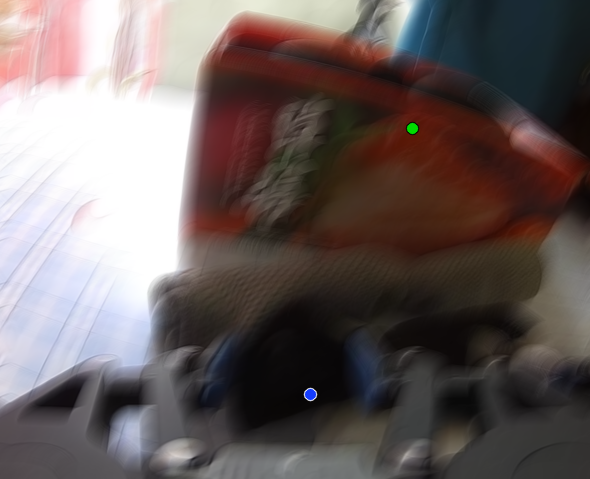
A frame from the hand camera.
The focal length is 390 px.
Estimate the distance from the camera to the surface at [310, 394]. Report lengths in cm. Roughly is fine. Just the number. 16
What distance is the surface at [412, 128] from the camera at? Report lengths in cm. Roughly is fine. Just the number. 23
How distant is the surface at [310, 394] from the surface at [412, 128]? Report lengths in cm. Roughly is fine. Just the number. 17
